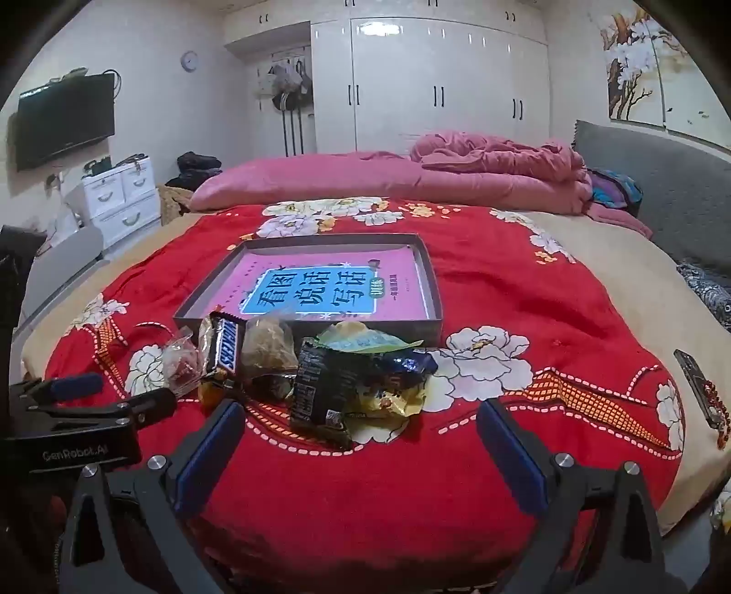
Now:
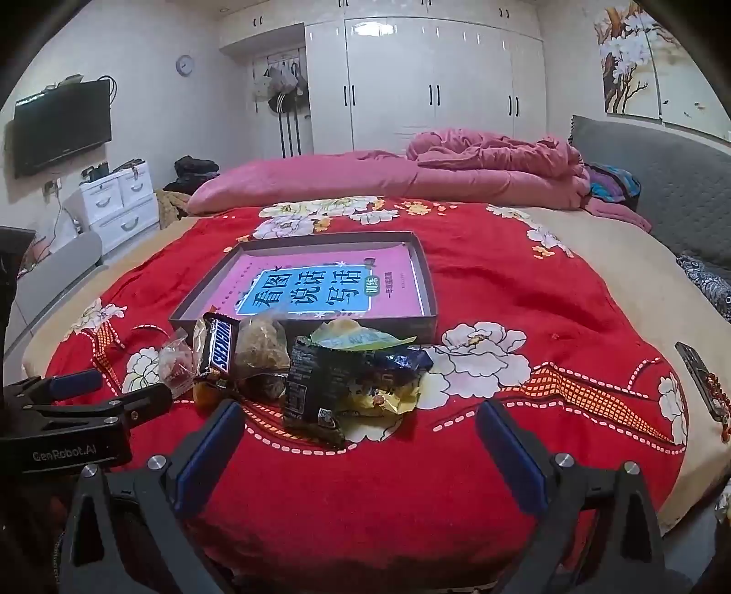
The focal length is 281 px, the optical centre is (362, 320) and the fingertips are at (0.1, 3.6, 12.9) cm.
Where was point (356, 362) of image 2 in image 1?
[364, 364]
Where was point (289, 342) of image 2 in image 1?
[296, 343]
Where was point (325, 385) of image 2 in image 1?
[334, 387]
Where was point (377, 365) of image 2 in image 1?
[384, 368]
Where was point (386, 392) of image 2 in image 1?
[393, 395]
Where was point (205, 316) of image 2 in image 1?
[211, 315]
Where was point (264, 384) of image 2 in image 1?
[271, 385]
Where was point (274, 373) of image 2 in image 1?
[281, 373]
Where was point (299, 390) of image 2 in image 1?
[308, 392]
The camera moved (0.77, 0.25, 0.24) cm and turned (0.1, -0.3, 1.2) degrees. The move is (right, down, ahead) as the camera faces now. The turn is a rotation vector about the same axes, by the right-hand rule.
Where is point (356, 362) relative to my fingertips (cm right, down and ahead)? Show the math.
Same point in image 1: (364, 364)
Lens distortion: too large to triangulate
Depth by eye ~ 19.7 cm
Right of the camera = (x - centre x) * depth / focal length = (356 - 362) * 19.7 / 281 = -0.4 cm
Down from the camera = (y - centre y) * depth / focal length = (362 - 320) * 19.7 / 281 = 2.9 cm
Offset = (right, down, depth) - fingertips = (-0.4, 2.9, 19.7) - (0.1, 3.6, 12.9) = (-0.5, -0.7, 6.8) cm
Would closing now pinch that exact spot? no
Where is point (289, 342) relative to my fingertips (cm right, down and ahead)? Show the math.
Same point in image 1: (296, 343)
Lens distortion: small
Without the rotation = (296, 343) rotated by (-0.1, 0.3, -1.2) degrees = (298, 345)
Shift in x = 298 - 289 = 9 px, too small to triangulate
Depth by eye ~ 25.3 cm
Right of the camera ~ -6.7 cm
Down from the camera ~ 2.1 cm
Offset = (right, down, depth) - fingertips = (-6.7, 2.1, 25.3) - (0.1, 3.6, 12.9) = (-6.8, -1.5, 12.4) cm
Would closing now pinch that exact spot? no
